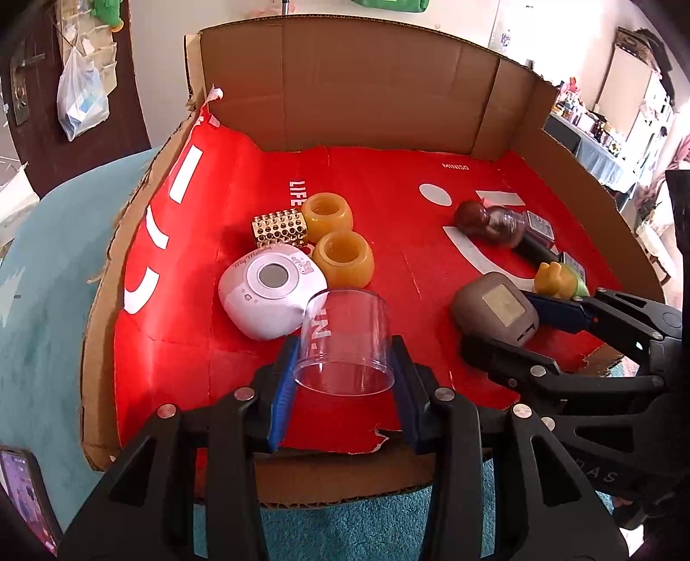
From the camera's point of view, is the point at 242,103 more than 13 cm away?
yep
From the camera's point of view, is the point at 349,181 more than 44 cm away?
nope
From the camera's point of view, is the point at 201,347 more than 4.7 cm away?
yep
